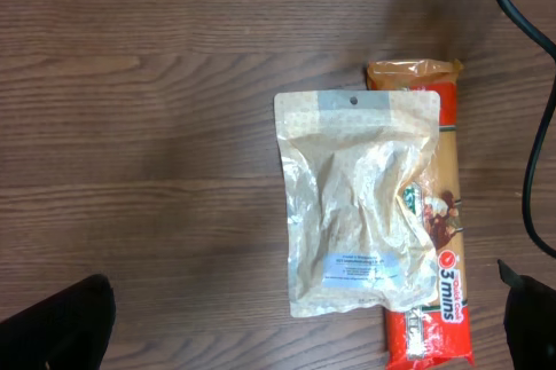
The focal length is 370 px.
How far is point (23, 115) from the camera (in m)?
0.35
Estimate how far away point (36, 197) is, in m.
0.36
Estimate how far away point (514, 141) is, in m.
0.41
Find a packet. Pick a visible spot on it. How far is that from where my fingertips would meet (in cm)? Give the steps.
Where the fingertips would meet: at (301, 296), depth: about 9.5 cm
Packet: at (357, 135), depth: about 37.3 cm
Forward = object depth - fingertip depth = 37.3 - 9.5 = 27.8 cm
Right of the fingertips: about 5.3 cm
Down from the fingertips: about -6.3 cm
Distance = sqrt(forward^2 + right^2 + down^2) = sqrt(27.8^2 + 5.3^2 + (-6.3)^2) = 29.0 cm
